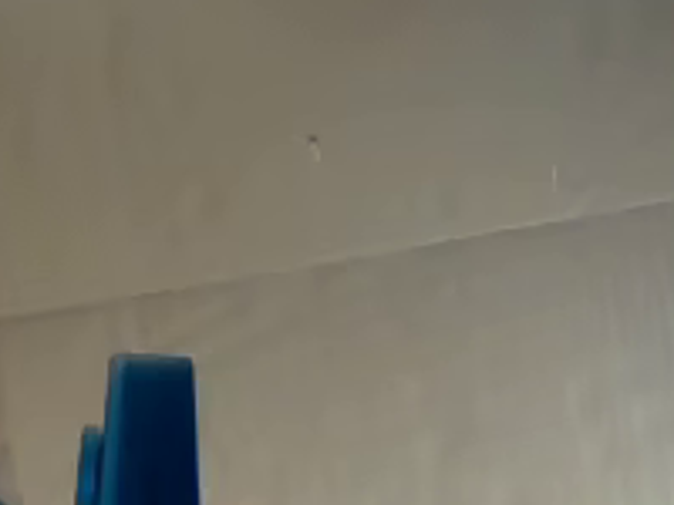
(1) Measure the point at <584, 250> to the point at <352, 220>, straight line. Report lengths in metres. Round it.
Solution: approximately 0.21 metres
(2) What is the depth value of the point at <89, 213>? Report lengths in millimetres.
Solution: approximately 1048 millimetres
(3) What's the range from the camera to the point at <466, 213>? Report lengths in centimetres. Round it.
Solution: approximately 103 centimetres
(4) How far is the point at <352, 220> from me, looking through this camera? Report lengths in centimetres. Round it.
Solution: approximately 104 centimetres
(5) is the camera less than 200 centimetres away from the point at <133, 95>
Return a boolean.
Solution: true
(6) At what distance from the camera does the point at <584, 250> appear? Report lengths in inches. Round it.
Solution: approximately 41 inches
